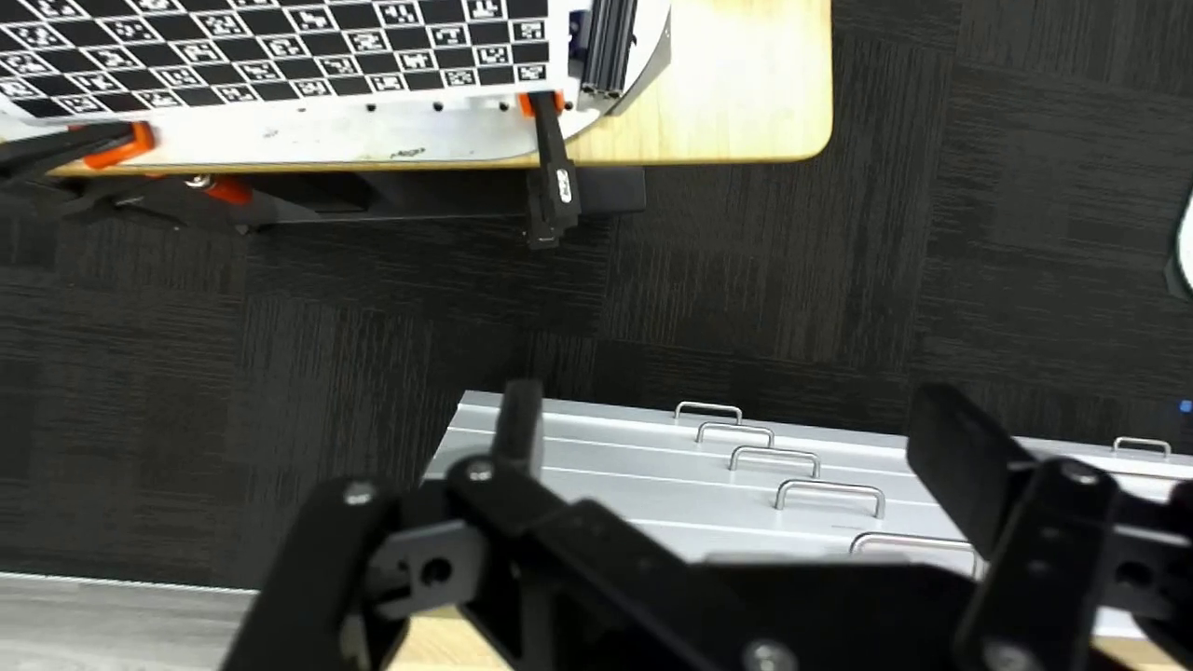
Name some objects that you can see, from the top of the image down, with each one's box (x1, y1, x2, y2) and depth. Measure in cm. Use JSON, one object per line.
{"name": "black and white calibration board", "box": [0, 0, 569, 125], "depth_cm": 33.0}
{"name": "white metal plate", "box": [0, 0, 670, 167], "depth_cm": 43.7}
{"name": "black orange clamp", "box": [519, 91, 581, 249], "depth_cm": 42.6}
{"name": "black orange clamp", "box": [0, 122, 183, 229], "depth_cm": 38.8}
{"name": "silver metal drawer cabinet", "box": [426, 391, 1193, 574], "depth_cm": 73.6}

